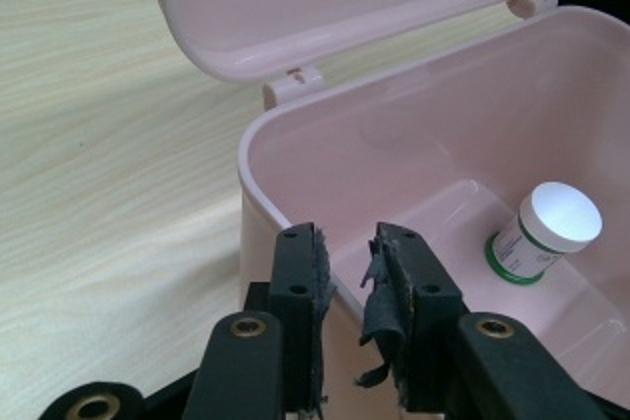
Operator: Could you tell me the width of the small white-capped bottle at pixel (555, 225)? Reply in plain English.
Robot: Approximately 32mm.
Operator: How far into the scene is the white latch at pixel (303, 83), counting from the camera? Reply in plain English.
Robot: Its depth is about 134mm.
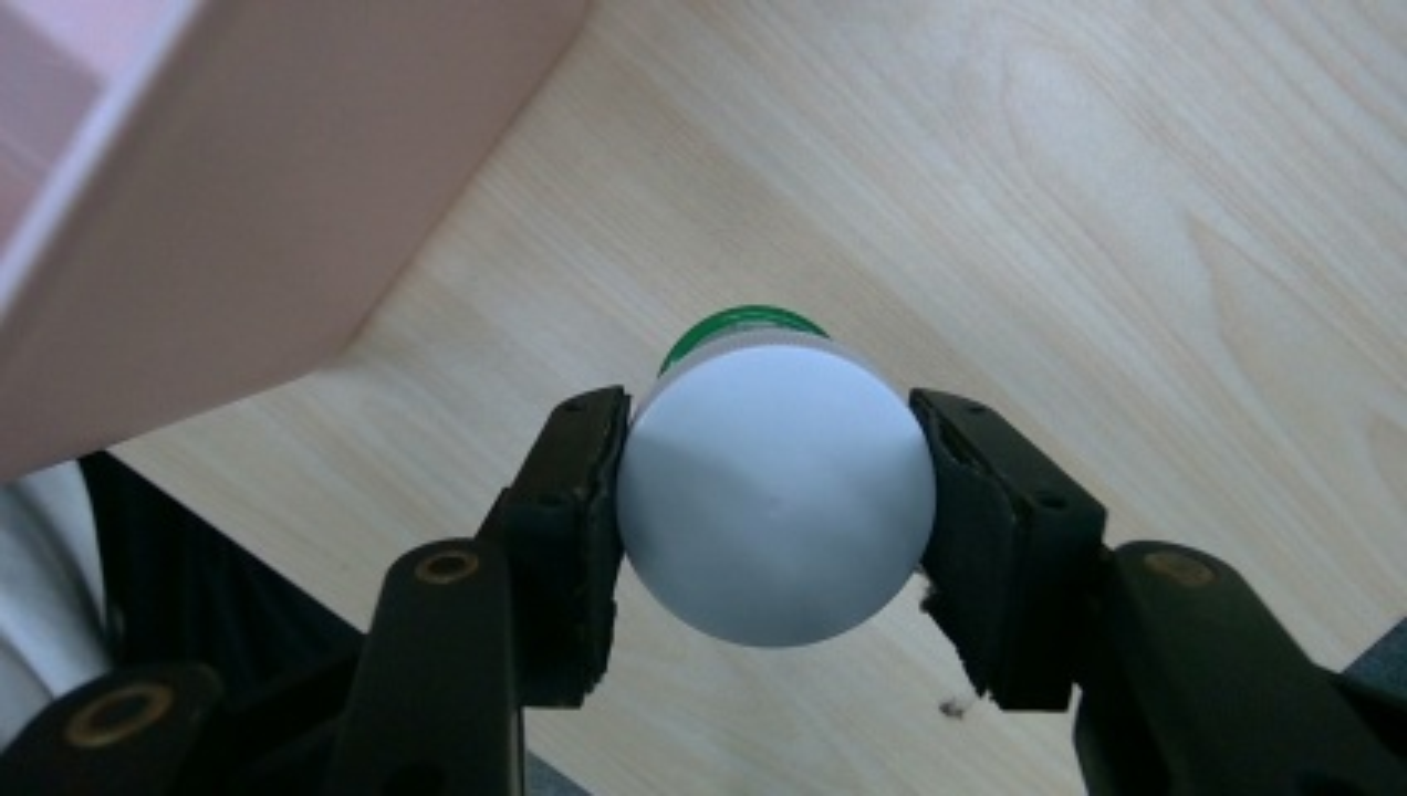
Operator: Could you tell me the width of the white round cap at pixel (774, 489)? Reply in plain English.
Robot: Approximately 39mm.
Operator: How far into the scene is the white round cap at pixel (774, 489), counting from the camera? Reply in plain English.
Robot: Its depth is about 85mm.
